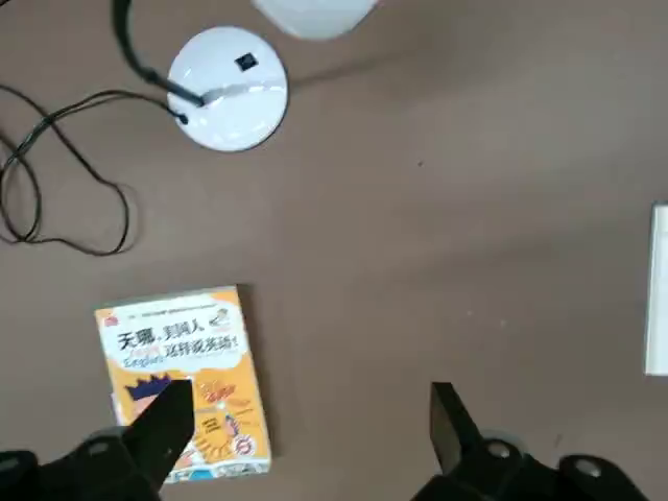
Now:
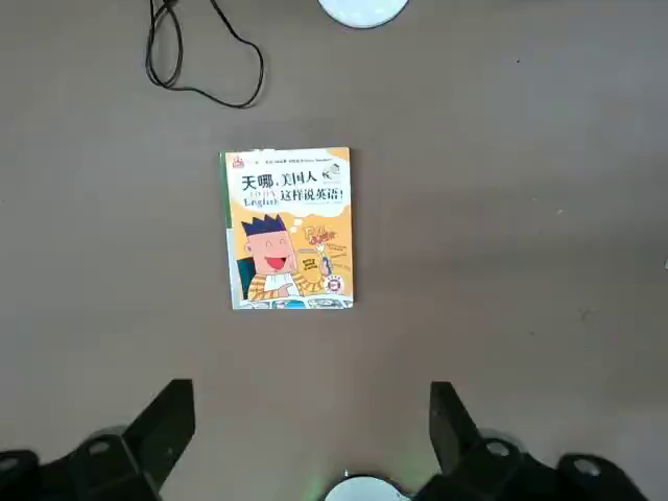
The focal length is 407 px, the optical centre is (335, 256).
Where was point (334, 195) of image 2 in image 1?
[227, 344]
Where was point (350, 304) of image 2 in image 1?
[266, 467]
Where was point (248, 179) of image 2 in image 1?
[126, 336]
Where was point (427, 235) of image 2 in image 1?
[349, 372]
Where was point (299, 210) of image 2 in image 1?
[189, 365]
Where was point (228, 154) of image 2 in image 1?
[98, 312]
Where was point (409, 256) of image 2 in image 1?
[332, 398]
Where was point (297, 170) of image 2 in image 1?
[180, 320]
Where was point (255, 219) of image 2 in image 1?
[139, 381]
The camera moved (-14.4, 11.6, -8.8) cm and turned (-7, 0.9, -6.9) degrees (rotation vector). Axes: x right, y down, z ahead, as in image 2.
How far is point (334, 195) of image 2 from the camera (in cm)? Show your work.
Match in image 1: (227, 344)
Lens distortion: small
Corrected for the turn = (227, 344) rotated by (7, -0.9, 6.9) degrees = (215, 280)
Parallax in x = 215 − 334 = -119 px
Pixels from centre = 215 − 335 = -120 px
Depth = (focal length × move right − pixels from centre × move ahead) / parallax = (407 × (-14.4) − (-120) × (-8.8)) / (-119) = (-5860.8 − 1056) / (-119) = -6916.8 / (-119) = 58.1 cm
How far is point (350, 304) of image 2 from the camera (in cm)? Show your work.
Match in image 1: (266, 467)
Lens distortion: small
Corrected for the turn = (266, 467) rotated by (7, -0.9, 6.9) degrees = (242, 399)
Parallax in x = 242 − 350 = -108 px
Pixels from centre = 242 − 335 = -93 px
Depth = (focal length × move right − pixels from centre × move ahead) / parallax = (407 × (-14.4) − (-93) × (-8.8)) / (-108) = (-5860.8 − 818.4) / (-108) = -6679.2 / (-108) = 61.8 cm
